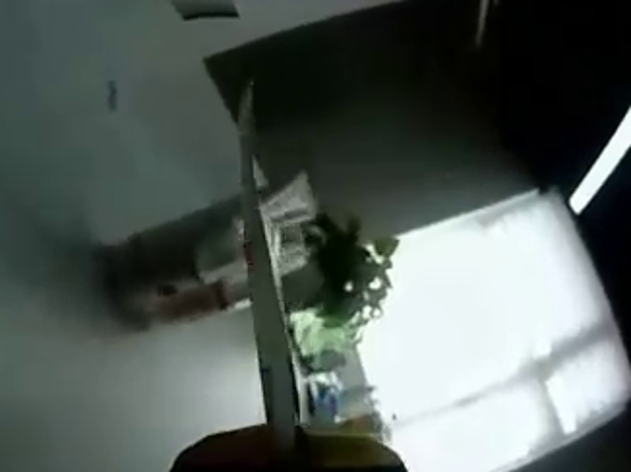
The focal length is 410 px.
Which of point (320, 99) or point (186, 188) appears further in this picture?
point (320, 99)

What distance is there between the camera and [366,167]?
2.950 metres

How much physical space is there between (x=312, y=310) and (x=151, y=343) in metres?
0.838

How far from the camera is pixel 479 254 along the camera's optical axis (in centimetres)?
267.5

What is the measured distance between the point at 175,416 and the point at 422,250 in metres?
2.545

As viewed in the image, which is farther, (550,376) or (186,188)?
(550,376)

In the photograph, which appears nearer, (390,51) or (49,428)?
(49,428)

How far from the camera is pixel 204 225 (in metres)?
0.312

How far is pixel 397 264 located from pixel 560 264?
1202mm

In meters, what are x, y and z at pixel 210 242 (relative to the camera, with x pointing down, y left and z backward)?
(0.005, 0.080, -0.307)

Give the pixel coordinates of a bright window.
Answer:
(496, 335)

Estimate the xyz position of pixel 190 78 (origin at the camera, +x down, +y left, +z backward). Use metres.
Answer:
(-0.364, 0.283, -0.865)

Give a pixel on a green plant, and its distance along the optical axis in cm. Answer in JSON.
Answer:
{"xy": [341, 277], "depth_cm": 121.5}

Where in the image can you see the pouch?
(266,296)

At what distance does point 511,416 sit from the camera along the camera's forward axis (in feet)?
7.287

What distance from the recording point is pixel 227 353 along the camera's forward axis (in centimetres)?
56.0

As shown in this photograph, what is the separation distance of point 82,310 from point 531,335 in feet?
8.997

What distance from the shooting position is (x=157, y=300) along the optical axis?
1.048 ft

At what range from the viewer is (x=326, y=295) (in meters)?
1.186

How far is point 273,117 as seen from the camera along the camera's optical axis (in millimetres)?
3145
